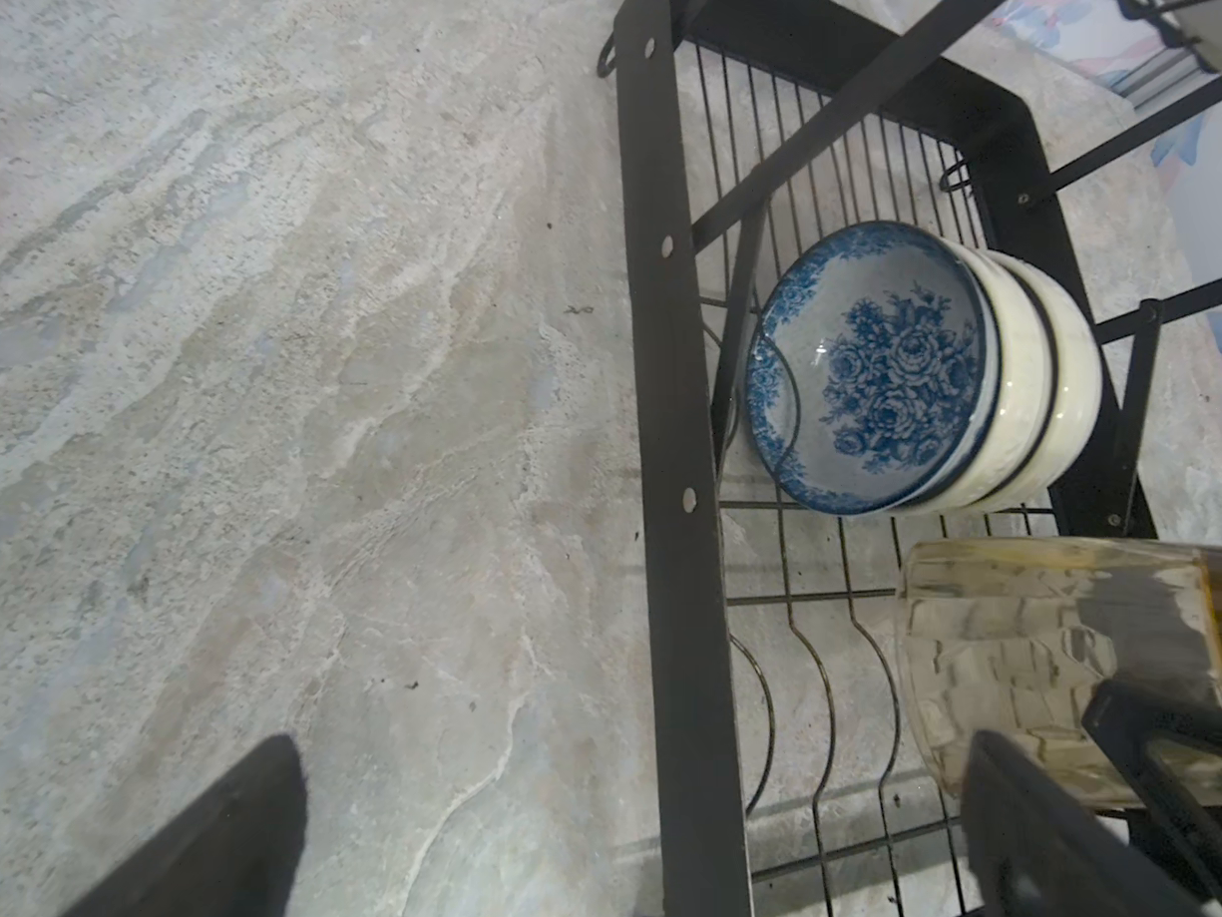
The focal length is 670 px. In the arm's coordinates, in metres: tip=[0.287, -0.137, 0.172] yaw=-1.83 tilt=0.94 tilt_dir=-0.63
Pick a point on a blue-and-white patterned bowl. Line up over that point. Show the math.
Blue-and-white patterned bowl: at (872, 354)
Where the gripper would land: (414, 721)
Gap right in the image ≈ 0.188 m
Gap up in the image ≈ 0.146 m
Image right, in the arm's axes = (cos(yaw), sin(yaw)) = (cos(-1.83), sin(-1.83)) = (-0.256, -0.967)
Image up, in the arm's axes = (-sin(yaw), cos(yaw)) = (0.967, -0.256)
Move = gap right × image right + gap up × image up = 0.188 × (-0.256, -0.967) + 0.146 × (0.967, -0.256) = (0.093, -0.219) m
Target = tip + move = (0.287, -0.137) + (0.093, -0.219) = (0.380, -0.356) m
Length of the move = √(0.093² + (-0.219)²) = 0.238 m
Already lined up (within 0.02 m)? 0.238 ≥ 0.02, so no
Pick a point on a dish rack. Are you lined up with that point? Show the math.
Dish rack: at (765, 67)
Where the gripper would land: (414, 721)
Gap right in the image ≈ 0.157 m
Gap up in the image ≈ 0.321 m
Image right, in the arm's axes = (cos(yaw), sin(yaw)) = (cos(-1.83), sin(-1.83)) = (-0.256, -0.967)
Image up, in the arm's axes = (-sin(yaw), cos(yaw)) = (0.967, -0.256)
Move = gap right × image right + gap up × image up = 0.157 × (-0.256, -0.967) + 0.321 × (0.967, -0.256) = (0.270, -0.234) m
Target = tip + move = (0.287, -0.137) + (0.270, -0.234) = (0.557, -0.371) m
Length of the move = √(0.270² + (-0.234)²) = 0.357 m
Lined up (within 0.02 m)? 0.357 ≥ 0.02, so no
